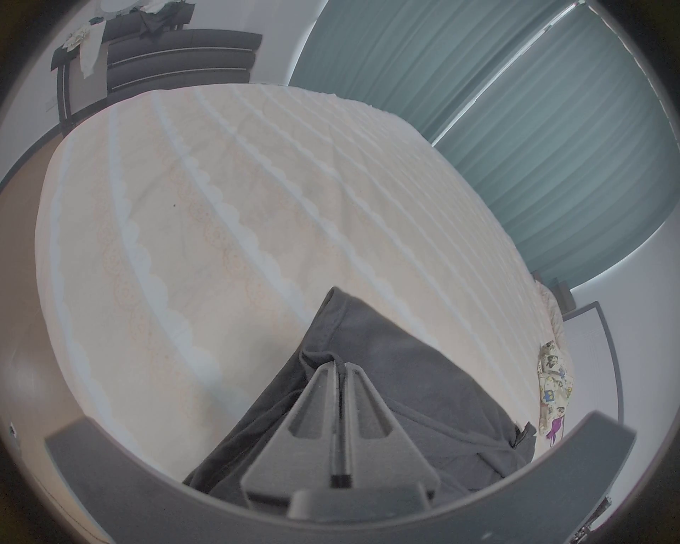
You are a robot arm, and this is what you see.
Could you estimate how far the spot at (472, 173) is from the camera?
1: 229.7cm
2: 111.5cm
2: 111.5cm
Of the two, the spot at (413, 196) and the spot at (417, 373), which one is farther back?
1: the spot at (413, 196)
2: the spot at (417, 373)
1: the spot at (413, 196)
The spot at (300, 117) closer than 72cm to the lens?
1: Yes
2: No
1: Yes
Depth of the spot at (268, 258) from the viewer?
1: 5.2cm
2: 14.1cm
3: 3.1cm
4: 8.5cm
2: 14.1cm
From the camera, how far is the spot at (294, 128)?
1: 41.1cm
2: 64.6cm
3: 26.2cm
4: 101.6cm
3: 26.2cm
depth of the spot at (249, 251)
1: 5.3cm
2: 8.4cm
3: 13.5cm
3: 13.5cm
